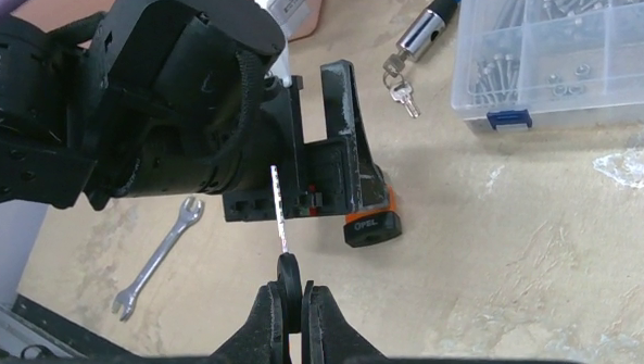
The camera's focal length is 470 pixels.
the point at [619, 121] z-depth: 32.6 cm
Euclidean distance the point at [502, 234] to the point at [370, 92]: 18.6 cm
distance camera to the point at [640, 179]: 31.1 cm
